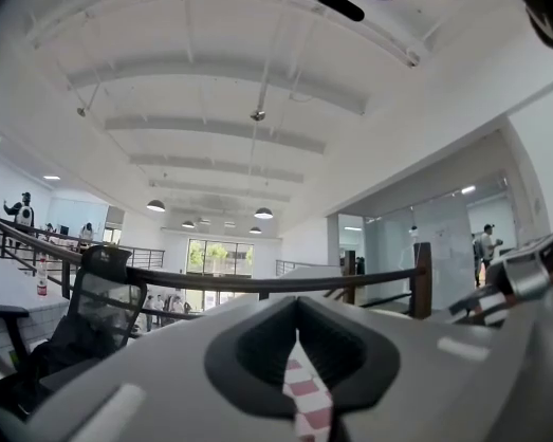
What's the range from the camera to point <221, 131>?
3.03 meters
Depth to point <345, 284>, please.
0.96 meters
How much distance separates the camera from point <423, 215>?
2.77 meters
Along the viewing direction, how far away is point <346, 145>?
2.70 meters
